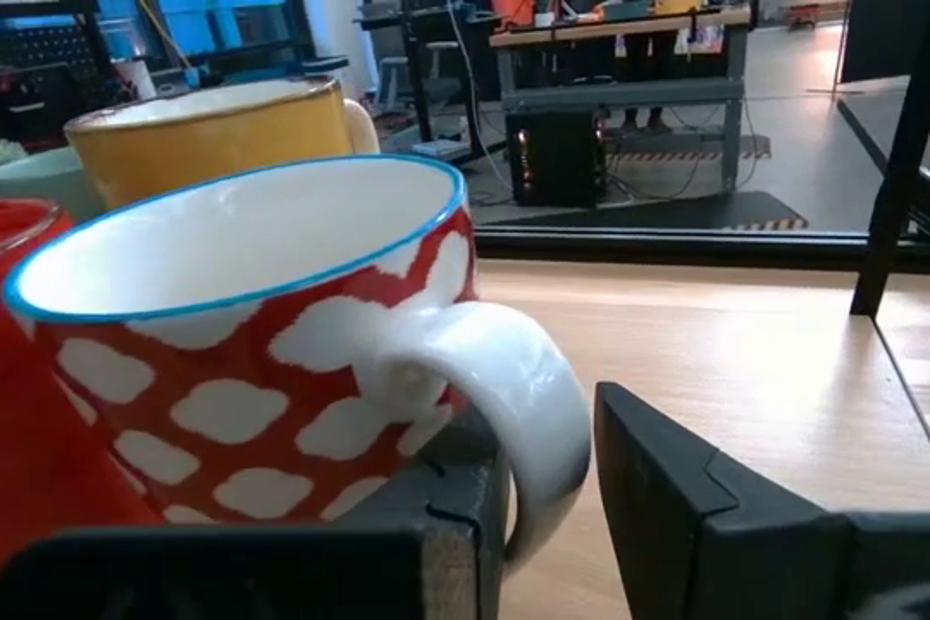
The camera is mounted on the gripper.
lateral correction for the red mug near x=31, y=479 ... 116 mm left
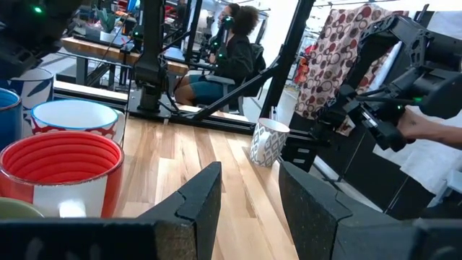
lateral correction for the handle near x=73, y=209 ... 125 mm left
